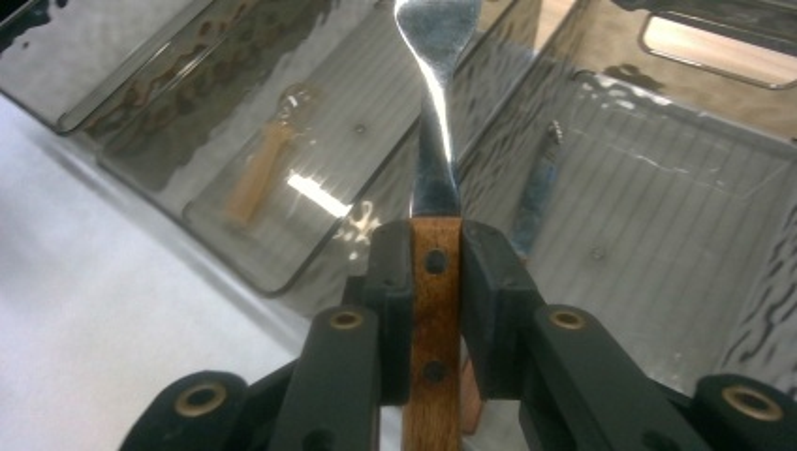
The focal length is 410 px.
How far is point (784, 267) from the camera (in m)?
0.200
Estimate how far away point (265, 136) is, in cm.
29.8
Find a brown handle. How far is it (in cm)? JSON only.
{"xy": [250, 190], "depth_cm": 28.0}
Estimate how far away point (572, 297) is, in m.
0.231
